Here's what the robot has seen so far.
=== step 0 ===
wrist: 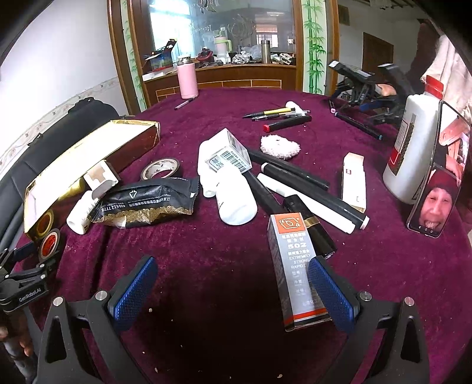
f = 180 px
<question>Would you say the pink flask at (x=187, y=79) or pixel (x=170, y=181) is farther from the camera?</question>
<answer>the pink flask at (x=187, y=79)</answer>
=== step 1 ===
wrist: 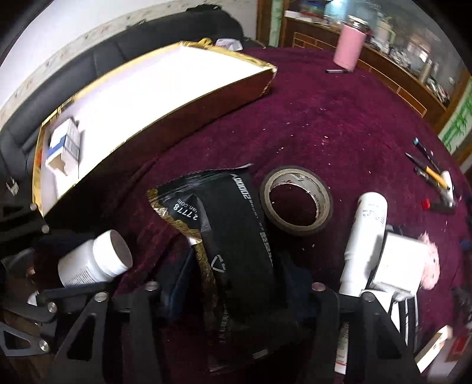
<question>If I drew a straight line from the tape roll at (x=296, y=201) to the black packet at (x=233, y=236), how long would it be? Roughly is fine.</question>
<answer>about 3 inches</answer>
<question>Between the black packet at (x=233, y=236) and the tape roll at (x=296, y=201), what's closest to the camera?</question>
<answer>the black packet</answer>
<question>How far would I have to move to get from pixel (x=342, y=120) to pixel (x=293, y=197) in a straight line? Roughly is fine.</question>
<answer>about 6 inches</answer>
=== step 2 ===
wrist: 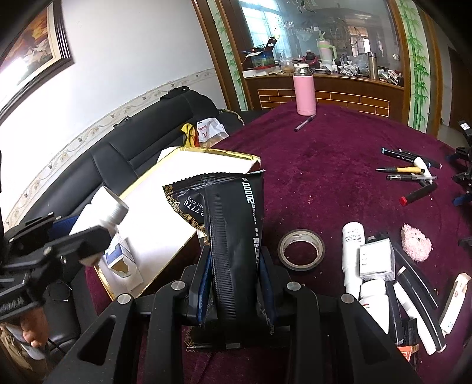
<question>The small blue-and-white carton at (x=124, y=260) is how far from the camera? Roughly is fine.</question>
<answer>about 9 inches</answer>
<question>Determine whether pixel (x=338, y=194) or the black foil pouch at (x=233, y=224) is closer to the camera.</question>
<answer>the black foil pouch at (x=233, y=224)</answer>
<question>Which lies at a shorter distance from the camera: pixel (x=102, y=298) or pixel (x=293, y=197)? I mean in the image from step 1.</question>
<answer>pixel (x=102, y=298)</answer>
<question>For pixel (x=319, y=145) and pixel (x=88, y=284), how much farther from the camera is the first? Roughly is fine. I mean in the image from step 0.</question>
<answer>about 6 inches</answer>
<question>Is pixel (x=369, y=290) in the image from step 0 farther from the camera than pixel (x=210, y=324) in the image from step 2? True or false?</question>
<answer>true</answer>
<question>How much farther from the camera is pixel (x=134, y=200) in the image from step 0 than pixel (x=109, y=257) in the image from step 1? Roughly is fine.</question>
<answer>3 inches</answer>
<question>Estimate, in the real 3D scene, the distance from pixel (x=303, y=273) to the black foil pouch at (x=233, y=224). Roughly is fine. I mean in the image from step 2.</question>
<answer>about 6 inches</answer>
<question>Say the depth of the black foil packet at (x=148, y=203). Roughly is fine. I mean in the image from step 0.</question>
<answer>about 7 inches</answer>
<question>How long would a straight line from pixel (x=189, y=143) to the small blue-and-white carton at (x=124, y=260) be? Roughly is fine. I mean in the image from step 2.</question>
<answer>about 44 inches</answer>
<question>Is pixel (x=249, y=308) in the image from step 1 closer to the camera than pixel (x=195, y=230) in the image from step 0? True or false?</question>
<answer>true</answer>
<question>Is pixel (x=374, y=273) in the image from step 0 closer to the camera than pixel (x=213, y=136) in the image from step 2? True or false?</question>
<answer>true</answer>
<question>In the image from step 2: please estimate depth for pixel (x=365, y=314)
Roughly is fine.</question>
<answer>about 2 inches</answer>
